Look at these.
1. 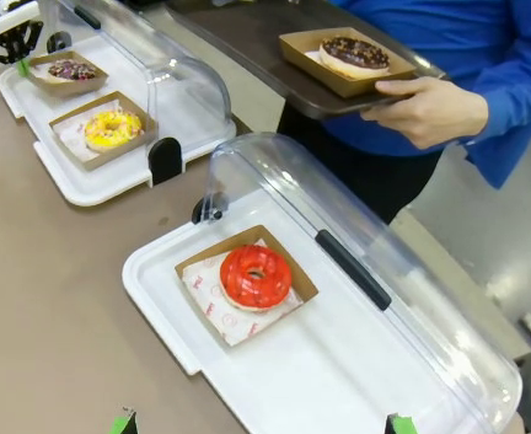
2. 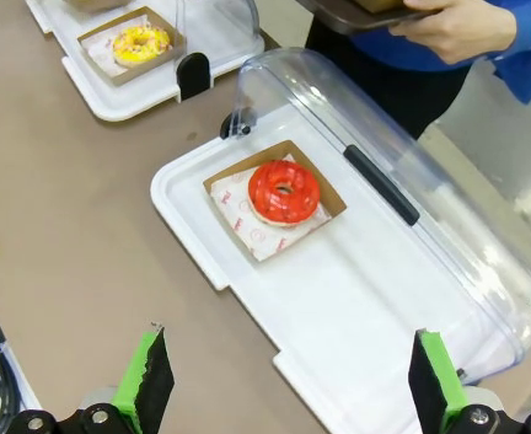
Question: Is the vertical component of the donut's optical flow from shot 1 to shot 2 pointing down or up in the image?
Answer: Up.

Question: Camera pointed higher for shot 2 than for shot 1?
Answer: No.

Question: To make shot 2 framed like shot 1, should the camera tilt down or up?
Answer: Up.

